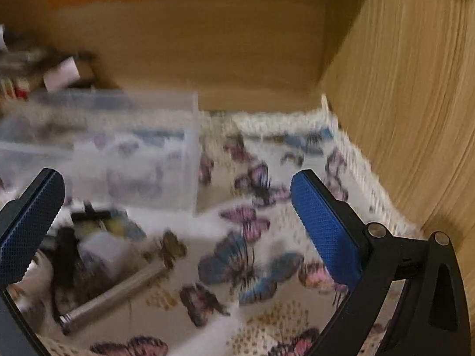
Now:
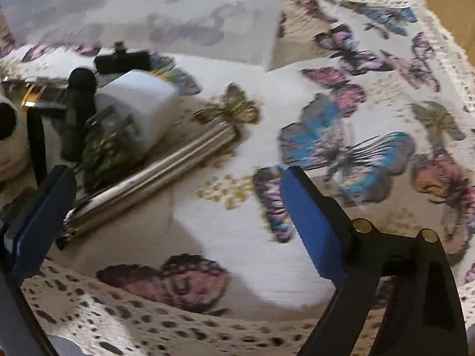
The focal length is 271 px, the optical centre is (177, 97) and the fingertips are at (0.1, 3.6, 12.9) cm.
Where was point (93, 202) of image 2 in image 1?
[83, 308]
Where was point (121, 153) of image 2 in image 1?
[97, 281]
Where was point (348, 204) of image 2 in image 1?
[242, 304]
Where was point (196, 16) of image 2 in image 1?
[142, 172]
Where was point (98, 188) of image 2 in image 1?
[85, 301]
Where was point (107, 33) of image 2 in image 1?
[77, 188]
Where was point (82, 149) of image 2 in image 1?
[71, 276]
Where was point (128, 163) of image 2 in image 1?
[102, 287]
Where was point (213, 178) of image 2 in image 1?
[155, 293]
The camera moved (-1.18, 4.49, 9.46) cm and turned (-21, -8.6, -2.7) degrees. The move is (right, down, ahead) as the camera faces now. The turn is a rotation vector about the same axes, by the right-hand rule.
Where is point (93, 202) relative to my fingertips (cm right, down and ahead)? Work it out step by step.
Same point in image 1: (83, 308)
Lens distortion: too large to triangulate
Depth by eye ≈ 11.8 cm
Right of the camera ≈ -4.0 cm
Down from the camera ≈ 5.0 cm
Offset = (right, down, depth) - fingertips = (-4.0, 5.0, 11.8) - (0.1, 3.6, 12.9) = (-4.1, 1.4, -1.1) cm
Between the fingers? maybe
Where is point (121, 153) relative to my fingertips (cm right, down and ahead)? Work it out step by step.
Same point in image 1: (97, 281)
Lens distortion: too large to triangulate
Depth by eye ≈ 12.6 cm
Right of the camera = (x - centre x) · depth / focal length = (121 - 177) · 12.6 / 271 = -2.6 cm
Down from the camera = (y - centre y) · depth / focal length = (153 - 97) · 12.6 / 271 = 2.6 cm
Offset = (right, down, depth) - fingertips = (-2.6, 2.6, 12.6) - (0.1, 3.6, 12.9) = (-2.7, -1.0, -0.3) cm
Between the fingers? maybe
